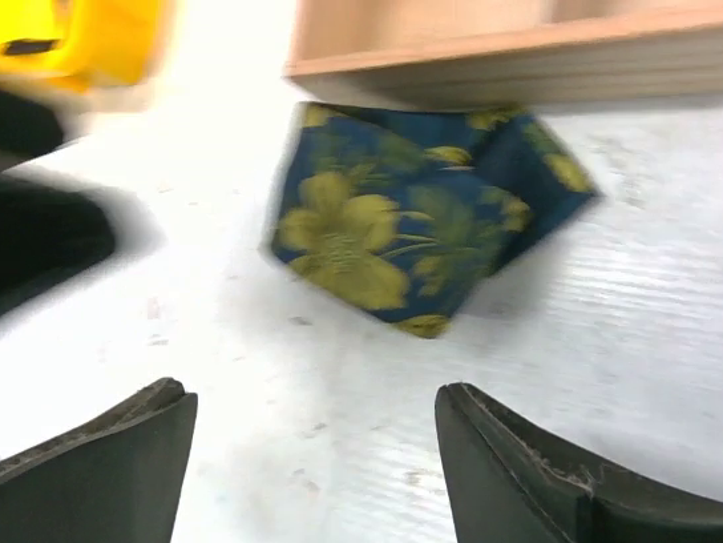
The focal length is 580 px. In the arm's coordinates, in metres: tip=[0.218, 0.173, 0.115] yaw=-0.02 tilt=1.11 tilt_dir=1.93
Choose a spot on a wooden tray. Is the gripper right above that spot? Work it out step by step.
Wooden tray: pixel (432, 53)
Going straight down, the gripper lands at: (477, 385)
Gap right in the picture ≈ 0.007 m (measured parallel to the ground, though from here the point appears left of the landing spot)
Gap up in the picture ≈ 0.119 m
Picture right, in the arm's axes = (cos(yaw), sin(yaw)) = (cos(-0.02), sin(-0.02)) = (1.000, -0.020)
Picture up, in the arm's axes = (-sin(yaw), cos(yaw)) = (0.020, 1.000)
Move = gap right × picture right + gap up × picture up = 0.007 × (1.000, -0.020) + 0.119 × (0.020, 1.000) = (0.009, 0.119) m
Goal = tip + move = (0.218, 0.173) + (0.009, 0.119) = (0.227, 0.292) m
Length of the move = √(0.009² + 0.119²) = 0.119 m
Lined up (within 0.02 m)? 0.119 ≥ 0.02, so no
